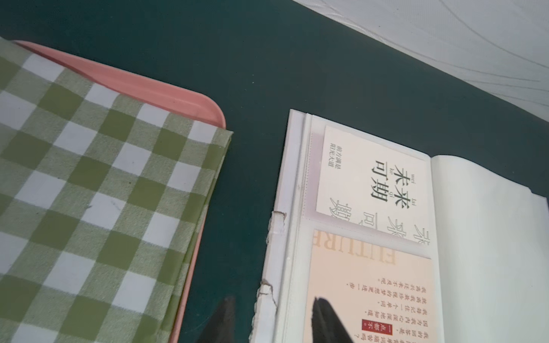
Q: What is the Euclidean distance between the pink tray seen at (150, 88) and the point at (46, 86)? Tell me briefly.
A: 3.3 inches
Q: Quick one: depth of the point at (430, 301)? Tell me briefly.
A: 10.2 inches, roughly.
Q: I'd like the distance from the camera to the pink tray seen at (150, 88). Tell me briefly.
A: That's 10.1 inches.
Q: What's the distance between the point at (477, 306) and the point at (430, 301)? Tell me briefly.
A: They're about 2.2 inches apart.
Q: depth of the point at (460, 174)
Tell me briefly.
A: Close to 13.0 inches.
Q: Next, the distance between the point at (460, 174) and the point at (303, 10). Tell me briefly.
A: approx 11.8 inches
